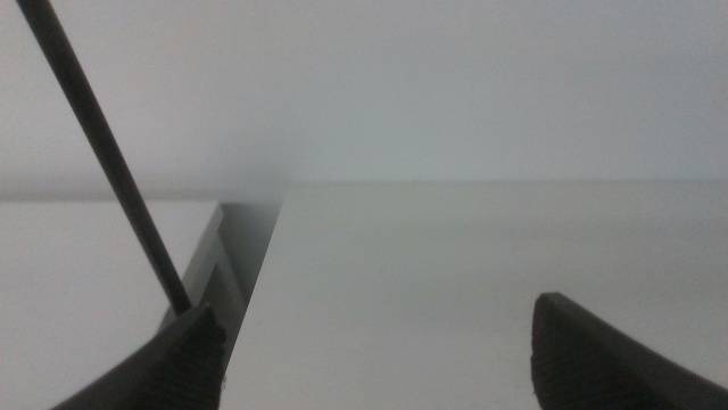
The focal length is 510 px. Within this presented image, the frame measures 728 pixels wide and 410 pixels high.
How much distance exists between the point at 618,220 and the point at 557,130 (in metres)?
0.127

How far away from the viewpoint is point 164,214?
672 mm

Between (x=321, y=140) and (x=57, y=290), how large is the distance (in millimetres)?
342

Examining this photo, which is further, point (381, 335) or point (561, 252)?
point (561, 252)

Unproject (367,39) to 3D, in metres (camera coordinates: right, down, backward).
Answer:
(0.005, -0.182, -0.567)

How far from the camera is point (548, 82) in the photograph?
0.585 m

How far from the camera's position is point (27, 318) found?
0.533m

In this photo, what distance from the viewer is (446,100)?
60.7 cm

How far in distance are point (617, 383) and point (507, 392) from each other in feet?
1.300

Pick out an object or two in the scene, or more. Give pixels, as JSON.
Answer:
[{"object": "thin black cable", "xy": [102, 160]}]

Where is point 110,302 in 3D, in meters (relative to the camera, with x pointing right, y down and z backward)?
(-0.264, 0.102, -0.542)

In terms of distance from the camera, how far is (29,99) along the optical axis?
0.646 m

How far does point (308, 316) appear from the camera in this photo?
1.734 ft

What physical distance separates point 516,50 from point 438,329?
0.311 metres

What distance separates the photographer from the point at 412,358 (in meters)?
0.482

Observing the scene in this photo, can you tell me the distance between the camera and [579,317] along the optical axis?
0.103m

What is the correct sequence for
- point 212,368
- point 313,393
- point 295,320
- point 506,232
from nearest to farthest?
point 212,368 < point 313,393 < point 295,320 < point 506,232

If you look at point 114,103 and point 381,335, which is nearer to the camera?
point 381,335
